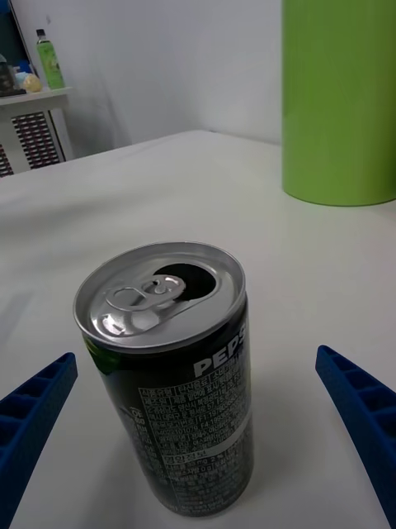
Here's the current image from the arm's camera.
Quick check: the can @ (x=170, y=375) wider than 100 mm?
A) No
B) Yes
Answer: A) No
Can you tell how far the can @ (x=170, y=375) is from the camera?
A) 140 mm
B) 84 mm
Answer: B) 84 mm
